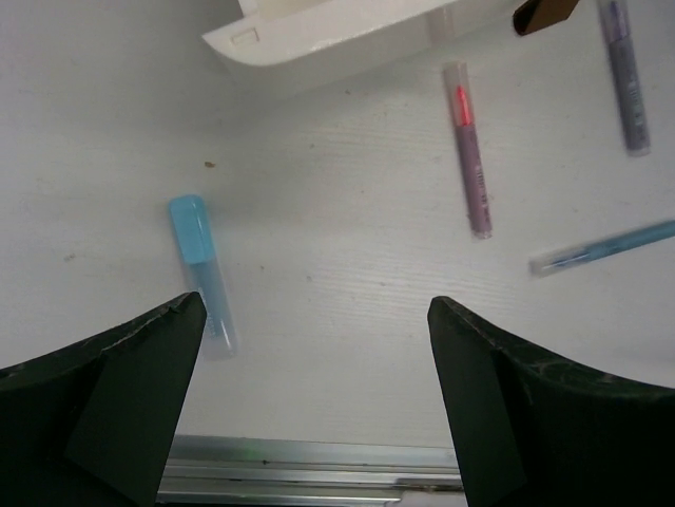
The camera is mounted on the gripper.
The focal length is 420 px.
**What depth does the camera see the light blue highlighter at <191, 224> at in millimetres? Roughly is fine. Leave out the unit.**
273

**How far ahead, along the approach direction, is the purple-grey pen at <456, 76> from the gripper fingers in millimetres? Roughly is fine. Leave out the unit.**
184

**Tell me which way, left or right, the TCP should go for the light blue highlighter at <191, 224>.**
left

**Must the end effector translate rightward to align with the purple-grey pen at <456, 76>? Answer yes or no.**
Yes.

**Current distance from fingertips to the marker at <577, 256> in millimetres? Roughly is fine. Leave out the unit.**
237

